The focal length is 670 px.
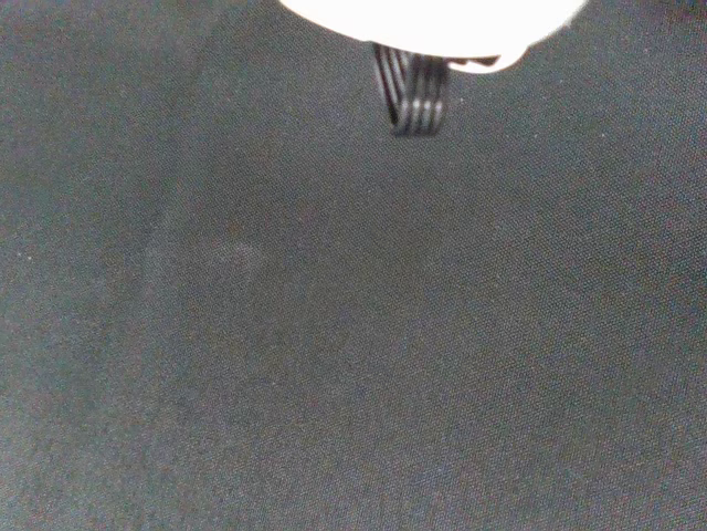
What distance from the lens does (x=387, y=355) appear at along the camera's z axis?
19.7 centimetres

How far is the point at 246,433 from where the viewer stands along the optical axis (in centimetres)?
20.2

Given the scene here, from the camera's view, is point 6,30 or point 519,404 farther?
point 6,30

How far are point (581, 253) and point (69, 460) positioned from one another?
0.548ft

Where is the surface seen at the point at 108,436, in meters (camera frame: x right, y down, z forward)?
(-0.077, 0.053, 0.211)

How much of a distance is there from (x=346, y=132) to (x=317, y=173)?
15 millimetres

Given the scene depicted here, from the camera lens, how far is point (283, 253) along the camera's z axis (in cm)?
20.8

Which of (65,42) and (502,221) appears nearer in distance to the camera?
(502,221)

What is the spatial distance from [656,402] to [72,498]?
174 millimetres

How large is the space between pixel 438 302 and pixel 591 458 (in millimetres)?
58

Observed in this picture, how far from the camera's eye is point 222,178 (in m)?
0.215

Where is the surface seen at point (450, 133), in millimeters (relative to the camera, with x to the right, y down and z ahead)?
(28, -40, 202)

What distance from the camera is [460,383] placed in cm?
19.2

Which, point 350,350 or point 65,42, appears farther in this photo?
point 65,42

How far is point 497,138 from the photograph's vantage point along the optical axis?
19.9cm

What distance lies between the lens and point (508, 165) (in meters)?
0.197

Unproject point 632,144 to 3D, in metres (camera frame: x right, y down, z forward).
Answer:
(0.077, -0.034, 0.191)

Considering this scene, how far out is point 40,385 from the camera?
218 mm

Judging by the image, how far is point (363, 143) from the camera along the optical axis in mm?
207

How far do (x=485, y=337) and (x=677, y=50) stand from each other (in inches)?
3.84

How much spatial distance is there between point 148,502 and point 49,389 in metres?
0.049
